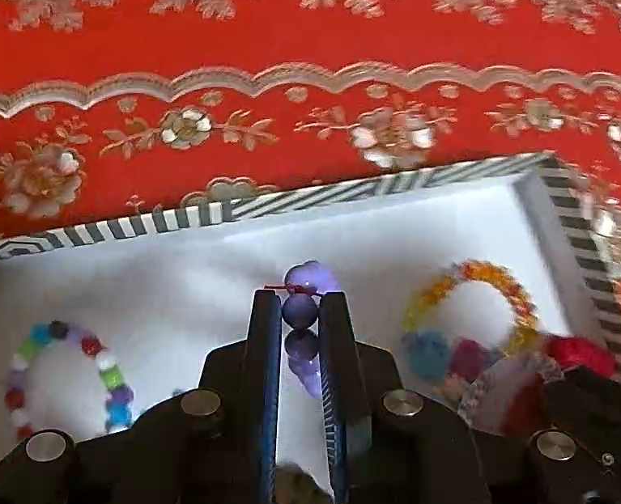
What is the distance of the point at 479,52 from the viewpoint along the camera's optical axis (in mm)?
321

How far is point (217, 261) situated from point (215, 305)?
22mm

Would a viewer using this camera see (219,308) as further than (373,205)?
No

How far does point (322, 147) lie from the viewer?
27.5 cm

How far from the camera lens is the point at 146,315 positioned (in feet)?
0.74

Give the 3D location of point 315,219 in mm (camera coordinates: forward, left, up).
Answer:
(255, -2, 17)

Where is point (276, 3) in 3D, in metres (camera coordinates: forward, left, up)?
(0.307, 0.023, 0.167)

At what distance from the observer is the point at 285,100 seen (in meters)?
0.28

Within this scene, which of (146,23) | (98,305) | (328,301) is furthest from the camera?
(146,23)

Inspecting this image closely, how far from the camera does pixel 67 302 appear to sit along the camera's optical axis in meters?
0.22

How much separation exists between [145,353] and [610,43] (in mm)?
434

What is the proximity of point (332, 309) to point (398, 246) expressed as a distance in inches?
5.91

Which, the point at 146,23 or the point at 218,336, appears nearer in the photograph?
the point at 218,336

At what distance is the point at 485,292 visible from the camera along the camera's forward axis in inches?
10.12

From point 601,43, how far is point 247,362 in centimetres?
42.1

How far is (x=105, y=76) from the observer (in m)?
0.27

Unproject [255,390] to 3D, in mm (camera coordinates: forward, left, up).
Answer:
(87, 10, -25)

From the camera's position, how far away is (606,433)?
140 millimetres

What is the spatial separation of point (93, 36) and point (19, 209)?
0.411 feet

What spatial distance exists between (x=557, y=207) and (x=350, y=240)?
0.393 feet

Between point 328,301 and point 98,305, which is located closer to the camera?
point 328,301

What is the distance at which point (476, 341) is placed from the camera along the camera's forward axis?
0.804 ft

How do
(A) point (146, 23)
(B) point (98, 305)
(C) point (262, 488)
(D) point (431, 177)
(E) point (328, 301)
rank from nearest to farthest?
(C) point (262, 488), (E) point (328, 301), (B) point (98, 305), (D) point (431, 177), (A) point (146, 23)
